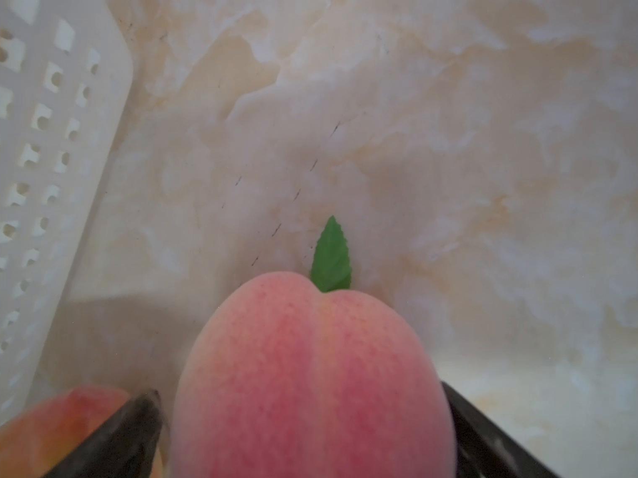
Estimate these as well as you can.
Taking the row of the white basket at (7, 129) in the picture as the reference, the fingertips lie below it.
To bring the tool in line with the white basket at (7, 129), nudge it left.
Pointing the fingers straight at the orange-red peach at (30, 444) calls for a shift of 3.2 in left and 0.1 in down.
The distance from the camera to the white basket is 2.9 in.
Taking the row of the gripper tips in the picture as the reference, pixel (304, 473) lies below it.
